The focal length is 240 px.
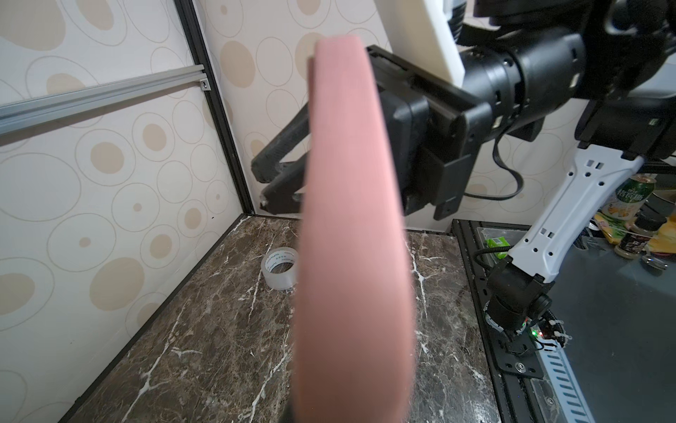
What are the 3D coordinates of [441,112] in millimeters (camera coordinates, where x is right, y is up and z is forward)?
(48, 41, 106)

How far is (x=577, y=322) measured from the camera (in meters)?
0.470

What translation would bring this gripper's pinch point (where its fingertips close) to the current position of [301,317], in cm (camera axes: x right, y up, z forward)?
(-0.7, 2.9, -4.2)

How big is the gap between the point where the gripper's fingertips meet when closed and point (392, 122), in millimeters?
90

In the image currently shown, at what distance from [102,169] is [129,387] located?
0.393m

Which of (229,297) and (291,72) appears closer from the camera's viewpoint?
(229,297)

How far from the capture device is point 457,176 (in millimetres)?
114

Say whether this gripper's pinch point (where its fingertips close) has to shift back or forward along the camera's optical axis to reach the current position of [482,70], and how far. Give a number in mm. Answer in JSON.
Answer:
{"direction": "forward", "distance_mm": 34}

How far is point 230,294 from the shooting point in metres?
0.585

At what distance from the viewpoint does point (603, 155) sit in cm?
31.7

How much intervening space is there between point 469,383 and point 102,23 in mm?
725

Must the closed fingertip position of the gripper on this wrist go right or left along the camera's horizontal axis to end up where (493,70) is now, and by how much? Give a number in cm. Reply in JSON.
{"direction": "right", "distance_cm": 8.7}

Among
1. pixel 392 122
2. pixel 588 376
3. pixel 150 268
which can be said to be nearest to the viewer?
pixel 392 122

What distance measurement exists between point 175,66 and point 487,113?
749mm

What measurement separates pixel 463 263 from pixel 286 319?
0.456 meters

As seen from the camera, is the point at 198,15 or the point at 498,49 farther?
the point at 198,15

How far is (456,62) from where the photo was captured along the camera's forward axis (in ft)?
0.340

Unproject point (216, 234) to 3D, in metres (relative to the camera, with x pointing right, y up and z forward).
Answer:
(-0.389, -0.071, 0.774)

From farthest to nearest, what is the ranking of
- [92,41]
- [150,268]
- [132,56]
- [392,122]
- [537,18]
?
[150,268] > [132,56] > [92,41] > [537,18] > [392,122]

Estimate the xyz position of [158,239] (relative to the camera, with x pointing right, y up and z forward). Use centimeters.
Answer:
(-44.2, -6.6, 59.3)

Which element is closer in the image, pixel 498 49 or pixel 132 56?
pixel 498 49

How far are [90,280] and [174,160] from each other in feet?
0.986

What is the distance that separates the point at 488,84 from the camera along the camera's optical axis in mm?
128

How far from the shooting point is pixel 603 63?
14.5 cm

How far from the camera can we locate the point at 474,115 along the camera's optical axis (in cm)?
9.6

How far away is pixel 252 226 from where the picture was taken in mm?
792

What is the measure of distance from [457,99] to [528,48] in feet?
0.250
